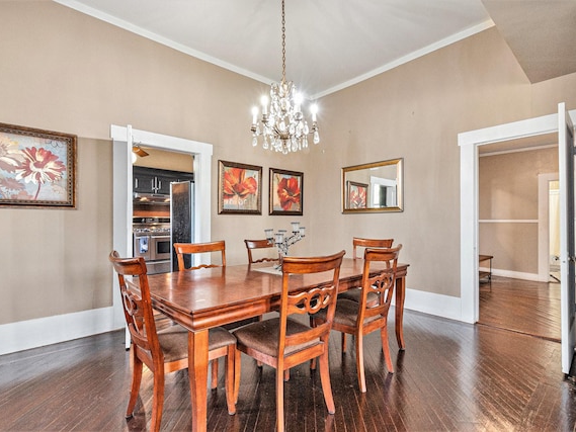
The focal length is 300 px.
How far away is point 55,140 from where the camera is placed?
2.98 metres

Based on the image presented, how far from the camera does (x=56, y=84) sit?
118 inches

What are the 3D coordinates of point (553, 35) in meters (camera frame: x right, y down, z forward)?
(2.08, -1.41, 2.40)

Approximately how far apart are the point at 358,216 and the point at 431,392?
291cm

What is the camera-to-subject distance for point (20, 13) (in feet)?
9.20

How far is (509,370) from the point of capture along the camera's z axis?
7.98ft

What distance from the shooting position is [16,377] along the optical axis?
2.31 metres

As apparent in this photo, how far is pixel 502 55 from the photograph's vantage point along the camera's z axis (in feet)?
11.0

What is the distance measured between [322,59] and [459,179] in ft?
7.93

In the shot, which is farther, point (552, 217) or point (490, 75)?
point (552, 217)

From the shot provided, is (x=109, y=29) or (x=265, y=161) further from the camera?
(x=265, y=161)

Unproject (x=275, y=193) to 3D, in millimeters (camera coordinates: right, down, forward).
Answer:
(-198, -366, 4971)

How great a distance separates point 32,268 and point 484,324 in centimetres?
480

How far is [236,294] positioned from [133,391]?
87 centimetres

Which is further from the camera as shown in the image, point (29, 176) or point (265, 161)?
point (265, 161)

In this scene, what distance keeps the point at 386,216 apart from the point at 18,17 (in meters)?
4.63

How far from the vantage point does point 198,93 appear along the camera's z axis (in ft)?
13.4

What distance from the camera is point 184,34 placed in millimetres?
3651

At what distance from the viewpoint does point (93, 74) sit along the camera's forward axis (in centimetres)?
322

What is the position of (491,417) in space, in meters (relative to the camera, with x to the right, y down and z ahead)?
(1.24, 1.23, 1.87)

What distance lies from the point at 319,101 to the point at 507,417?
4854mm

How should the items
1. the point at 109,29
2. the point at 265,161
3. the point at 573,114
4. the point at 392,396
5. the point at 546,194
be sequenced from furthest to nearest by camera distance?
the point at 546,194 → the point at 265,161 → the point at 109,29 → the point at 573,114 → the point at 392,396

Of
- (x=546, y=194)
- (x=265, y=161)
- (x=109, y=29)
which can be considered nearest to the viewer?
(x=109, y=29)
